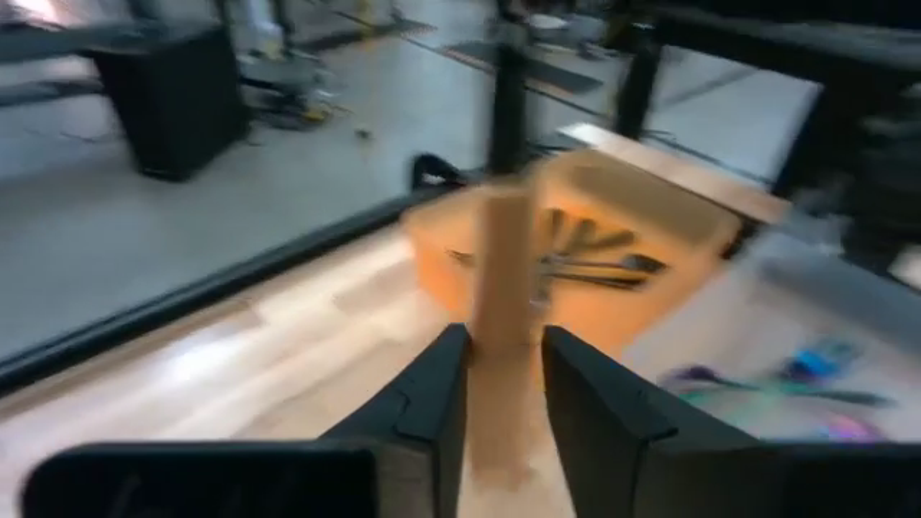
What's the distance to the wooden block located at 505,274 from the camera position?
10.6 centimetres
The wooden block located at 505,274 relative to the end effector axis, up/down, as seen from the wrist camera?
up: 1.7 centimetres
